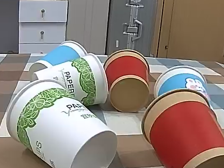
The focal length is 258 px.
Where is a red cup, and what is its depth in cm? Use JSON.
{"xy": [189, 146], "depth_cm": 20.8}
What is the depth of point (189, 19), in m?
3.11
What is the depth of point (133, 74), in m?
0.38
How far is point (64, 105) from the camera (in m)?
0.24
